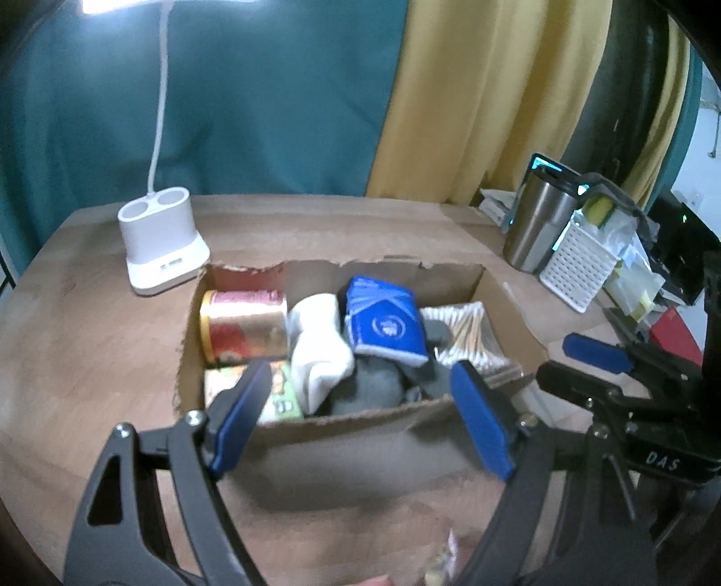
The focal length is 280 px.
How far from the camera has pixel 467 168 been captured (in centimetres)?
47.6

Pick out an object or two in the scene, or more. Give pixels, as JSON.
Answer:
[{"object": "wooden table", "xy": [90, 343]}]

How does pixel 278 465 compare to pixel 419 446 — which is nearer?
pixel 278 465

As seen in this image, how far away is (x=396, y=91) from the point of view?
0.335 m

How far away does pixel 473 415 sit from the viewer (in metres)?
0.086

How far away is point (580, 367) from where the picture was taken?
26.0 centimetres

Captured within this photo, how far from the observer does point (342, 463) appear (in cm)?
16.6

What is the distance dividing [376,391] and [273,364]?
73mm

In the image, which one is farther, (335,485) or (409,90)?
(409,90)

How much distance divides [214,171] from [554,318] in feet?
1.852

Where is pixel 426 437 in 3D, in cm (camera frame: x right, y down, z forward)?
(5.3, 11.3, 18.9)

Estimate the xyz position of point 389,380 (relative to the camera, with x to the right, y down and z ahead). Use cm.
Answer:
(2.0, 5.8, 17.4)

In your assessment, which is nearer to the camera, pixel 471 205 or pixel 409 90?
pixel 409 90

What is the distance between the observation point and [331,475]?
6.24 inches

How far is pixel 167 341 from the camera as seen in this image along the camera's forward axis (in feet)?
0.665

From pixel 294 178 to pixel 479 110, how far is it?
34.8 cm

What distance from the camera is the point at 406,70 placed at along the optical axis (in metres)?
0.307

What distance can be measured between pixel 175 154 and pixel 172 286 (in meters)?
0.246
